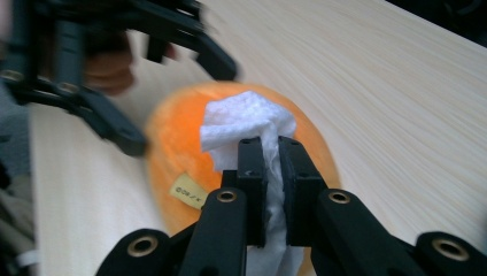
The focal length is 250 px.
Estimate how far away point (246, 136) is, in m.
0.102
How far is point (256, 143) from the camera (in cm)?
9.4
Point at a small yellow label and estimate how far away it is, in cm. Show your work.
Position in the image: (188, 191)
Opposite edges: (182, 202), (196, 182)
Apparent size = sqrt((196 - 182)^2 + (202 - 182)^2) = 24 px
Actual size: about 1.1 cm
Depth = focal length * actual size / apparent size = 250 * 1.1 / 24 = 11.5 cm
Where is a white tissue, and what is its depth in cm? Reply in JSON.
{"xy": [247, 127], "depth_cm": 10.2}
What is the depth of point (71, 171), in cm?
23.4
